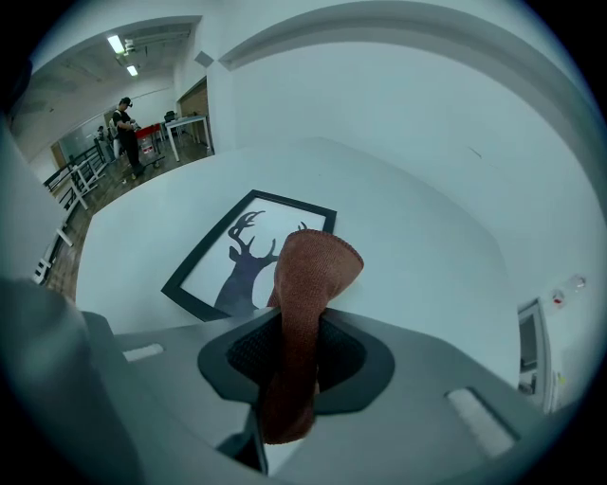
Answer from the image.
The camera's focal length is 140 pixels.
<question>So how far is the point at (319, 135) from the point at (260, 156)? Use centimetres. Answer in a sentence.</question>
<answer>distance from the point at (319, 135) to the point at (260, 156) is roughly 60.4 centimetres</answer>
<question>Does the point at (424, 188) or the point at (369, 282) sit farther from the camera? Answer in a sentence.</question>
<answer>Checking the point at (424, 188) against the point at (369, 282), the farther from the camera turns out to be the point at (424, 188).</answer>
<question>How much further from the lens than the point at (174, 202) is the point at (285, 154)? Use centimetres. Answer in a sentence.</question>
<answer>Taking the point at (174, 202) as the reference, the point at (285, 154) is farther away by 18.3 centimetres.</answer>
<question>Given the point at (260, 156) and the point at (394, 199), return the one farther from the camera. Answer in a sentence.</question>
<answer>Between the point at (260, 156) and the point at (394, 199), the greater distance from the camera belongs to the point at (260, 156).</answer>
